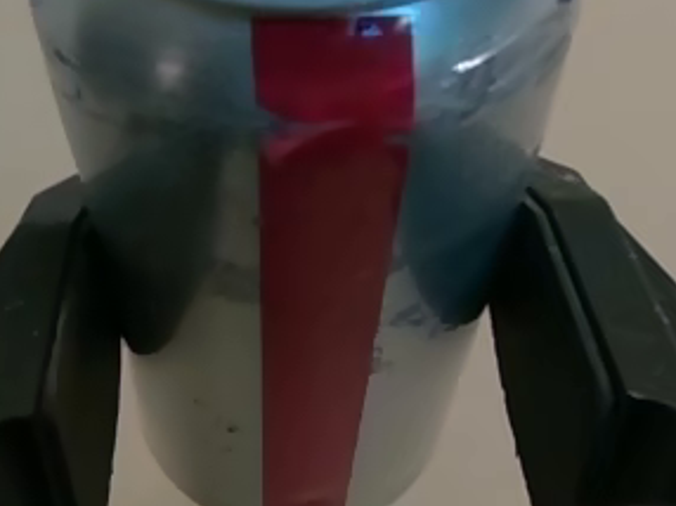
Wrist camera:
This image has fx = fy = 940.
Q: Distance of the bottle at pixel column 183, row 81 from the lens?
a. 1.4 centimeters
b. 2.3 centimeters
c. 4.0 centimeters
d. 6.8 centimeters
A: d
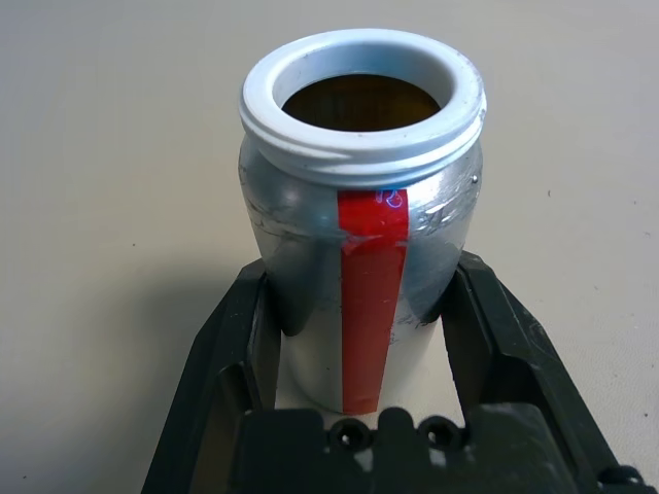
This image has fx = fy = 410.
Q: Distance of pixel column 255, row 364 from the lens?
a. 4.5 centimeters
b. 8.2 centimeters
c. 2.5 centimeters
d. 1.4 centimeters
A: b
